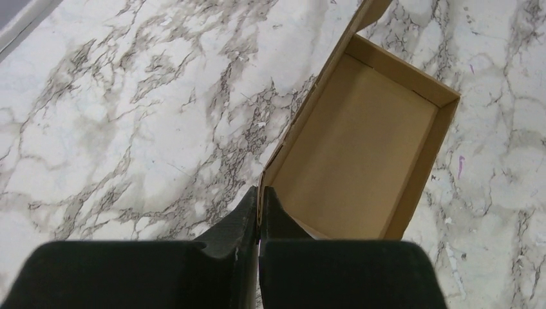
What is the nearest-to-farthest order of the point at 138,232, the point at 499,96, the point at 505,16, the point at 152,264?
the point at 152,264, the point at 138,232, the point at 499,96, the point at 505,16

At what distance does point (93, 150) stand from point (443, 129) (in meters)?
0.379

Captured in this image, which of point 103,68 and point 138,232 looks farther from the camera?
point 103,68

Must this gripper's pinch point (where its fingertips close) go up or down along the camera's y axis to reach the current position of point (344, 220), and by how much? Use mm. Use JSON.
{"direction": "down", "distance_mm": 45}

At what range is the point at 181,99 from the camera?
31.9cm

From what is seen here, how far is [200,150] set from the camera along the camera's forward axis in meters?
0.305

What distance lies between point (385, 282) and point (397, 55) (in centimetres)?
35.6

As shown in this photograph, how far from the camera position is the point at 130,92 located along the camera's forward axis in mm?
321

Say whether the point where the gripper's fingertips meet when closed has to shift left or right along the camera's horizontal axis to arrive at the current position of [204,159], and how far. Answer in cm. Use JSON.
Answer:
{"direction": "left", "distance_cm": 7.0}

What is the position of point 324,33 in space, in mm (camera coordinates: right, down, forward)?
(59, -151, 338)

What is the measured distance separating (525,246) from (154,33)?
0.475 m

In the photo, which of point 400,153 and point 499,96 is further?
point 499,96

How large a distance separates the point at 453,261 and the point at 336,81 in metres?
0.222

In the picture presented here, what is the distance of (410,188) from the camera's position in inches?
11.28

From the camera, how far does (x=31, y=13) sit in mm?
346

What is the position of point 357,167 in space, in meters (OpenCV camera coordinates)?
(0.086, 0.010, 0.294)

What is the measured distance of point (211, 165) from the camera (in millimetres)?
302

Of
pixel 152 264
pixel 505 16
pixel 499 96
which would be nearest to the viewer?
pixel 152 264

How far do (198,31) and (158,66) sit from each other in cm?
6.6

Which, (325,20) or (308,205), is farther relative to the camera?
(325,20)

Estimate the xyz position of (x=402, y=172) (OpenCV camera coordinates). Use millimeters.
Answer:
(134, 15, 294)

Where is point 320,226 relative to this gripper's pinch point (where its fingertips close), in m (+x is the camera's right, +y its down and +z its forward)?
(0.052, 0.051, 0.133)

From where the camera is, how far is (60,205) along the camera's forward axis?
29.2 cm

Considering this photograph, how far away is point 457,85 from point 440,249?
0.187m

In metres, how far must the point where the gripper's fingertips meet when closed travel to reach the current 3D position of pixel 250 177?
0.150

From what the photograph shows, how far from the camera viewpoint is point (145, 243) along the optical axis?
0.035 m

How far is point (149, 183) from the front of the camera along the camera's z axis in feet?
0.975
